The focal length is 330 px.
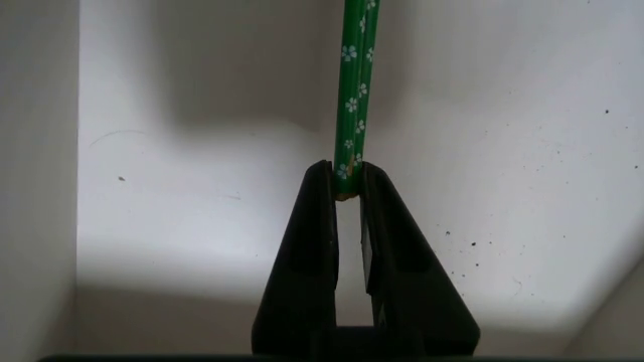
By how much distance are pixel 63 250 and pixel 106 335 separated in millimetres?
59

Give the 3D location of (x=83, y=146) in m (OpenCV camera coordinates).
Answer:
(-0.098, -0.014, 0.136)

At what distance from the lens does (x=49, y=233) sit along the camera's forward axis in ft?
0.444

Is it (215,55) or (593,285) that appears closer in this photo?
(215,55)

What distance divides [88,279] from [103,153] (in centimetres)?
6.7

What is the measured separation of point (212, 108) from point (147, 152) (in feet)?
0.116

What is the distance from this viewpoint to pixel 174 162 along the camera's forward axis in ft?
0.483

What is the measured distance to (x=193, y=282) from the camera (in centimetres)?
17.1

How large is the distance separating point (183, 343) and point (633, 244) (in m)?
0.286

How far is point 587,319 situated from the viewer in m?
0.235

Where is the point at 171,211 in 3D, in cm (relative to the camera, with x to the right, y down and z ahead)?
(-7.0, 1.5, 15.5)

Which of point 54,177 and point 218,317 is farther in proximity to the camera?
point 218,317

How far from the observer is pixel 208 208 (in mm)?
157

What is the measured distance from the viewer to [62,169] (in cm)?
13.3

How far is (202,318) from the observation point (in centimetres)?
18.2

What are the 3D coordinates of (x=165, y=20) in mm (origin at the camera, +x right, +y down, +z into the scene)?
(-58, -61, 124)

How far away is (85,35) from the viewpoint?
0.397 ft

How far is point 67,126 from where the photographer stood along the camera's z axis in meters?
0.129

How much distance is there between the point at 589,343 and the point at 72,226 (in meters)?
0.329
